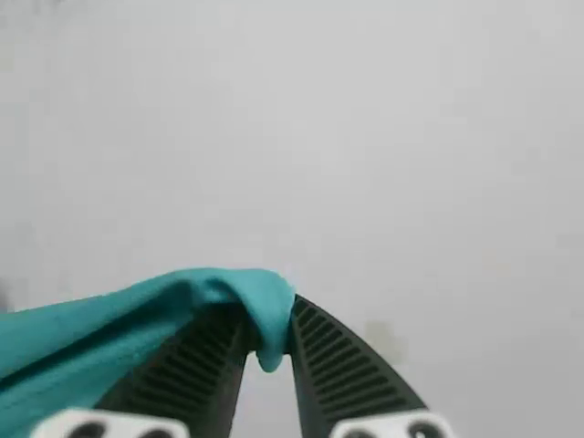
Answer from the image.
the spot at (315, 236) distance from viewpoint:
0.463 m
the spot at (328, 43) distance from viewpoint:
0.452 m
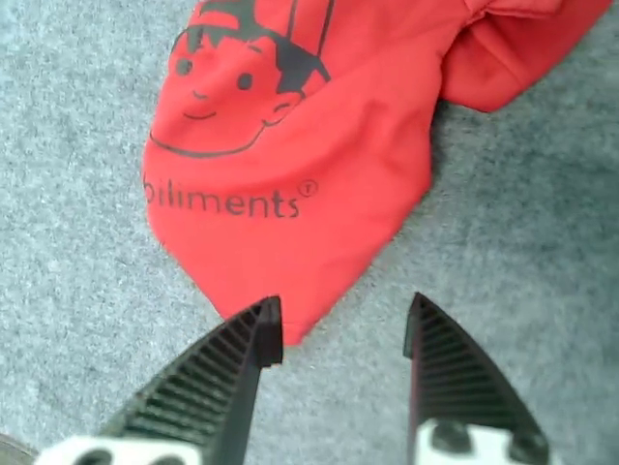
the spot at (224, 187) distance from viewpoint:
0.255 m
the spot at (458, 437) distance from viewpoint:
0.075 m
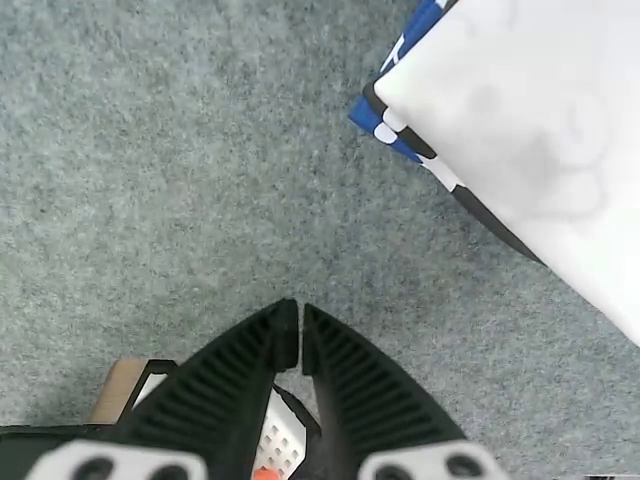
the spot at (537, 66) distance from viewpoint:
0.140 m
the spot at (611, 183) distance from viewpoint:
0.143 m
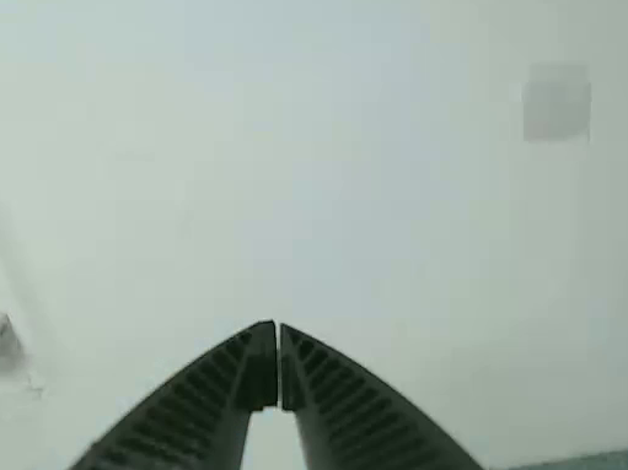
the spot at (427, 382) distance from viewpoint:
0.566 m
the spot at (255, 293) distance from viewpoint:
0.544 m
